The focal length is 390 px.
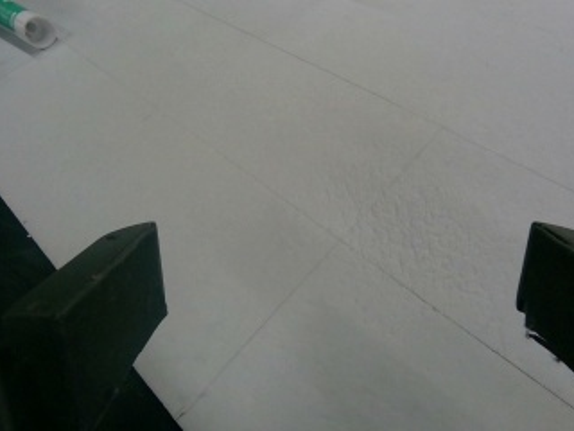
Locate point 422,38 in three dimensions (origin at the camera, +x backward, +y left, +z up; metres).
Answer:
(-0.262, -0.093, 0.121)

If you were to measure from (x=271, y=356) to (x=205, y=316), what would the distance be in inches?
1.52

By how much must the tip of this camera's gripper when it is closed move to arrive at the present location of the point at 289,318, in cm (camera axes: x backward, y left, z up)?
(-7.1, 1.2, -4.2)

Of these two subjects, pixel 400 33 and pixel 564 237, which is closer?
pixel 564 237

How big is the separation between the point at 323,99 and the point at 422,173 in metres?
0.082

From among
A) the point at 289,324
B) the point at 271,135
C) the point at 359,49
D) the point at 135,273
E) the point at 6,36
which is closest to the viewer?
the point at 135,273

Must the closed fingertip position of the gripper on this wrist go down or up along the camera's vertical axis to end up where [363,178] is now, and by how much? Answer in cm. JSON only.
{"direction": "up", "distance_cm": 2.7}

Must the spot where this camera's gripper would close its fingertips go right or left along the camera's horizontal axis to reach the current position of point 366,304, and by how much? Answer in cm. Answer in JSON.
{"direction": "right", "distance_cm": 2.3}

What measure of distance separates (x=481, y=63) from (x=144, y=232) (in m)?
0.241

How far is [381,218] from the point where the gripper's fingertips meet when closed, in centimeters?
9.5

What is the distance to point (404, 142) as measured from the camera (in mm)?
221

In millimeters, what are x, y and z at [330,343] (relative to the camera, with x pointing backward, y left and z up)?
(-174, -20, -57)

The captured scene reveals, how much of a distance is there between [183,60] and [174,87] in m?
0.028

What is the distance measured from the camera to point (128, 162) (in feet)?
0.821

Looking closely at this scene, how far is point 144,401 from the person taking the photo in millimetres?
175

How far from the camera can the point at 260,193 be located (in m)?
0.221

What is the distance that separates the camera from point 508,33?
0.252 metres

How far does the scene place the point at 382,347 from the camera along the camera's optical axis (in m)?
0.169

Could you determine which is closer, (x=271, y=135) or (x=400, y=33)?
(x=271, y=135)

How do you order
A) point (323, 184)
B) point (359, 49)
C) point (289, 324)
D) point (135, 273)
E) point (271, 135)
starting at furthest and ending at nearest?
point (359, 49), point (271, 135), point (323, 184), point (289, 324), point (135, 273)

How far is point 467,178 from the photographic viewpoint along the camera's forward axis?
203 mm

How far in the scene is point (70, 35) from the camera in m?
0.335

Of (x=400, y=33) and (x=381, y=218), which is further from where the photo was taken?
(x=400, y=33)

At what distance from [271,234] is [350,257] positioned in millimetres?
43

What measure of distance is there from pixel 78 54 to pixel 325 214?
254mm

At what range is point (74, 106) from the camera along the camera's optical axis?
0.286 metres

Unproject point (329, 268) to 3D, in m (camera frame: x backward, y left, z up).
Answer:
(-0.191, -0.021, -0.026)
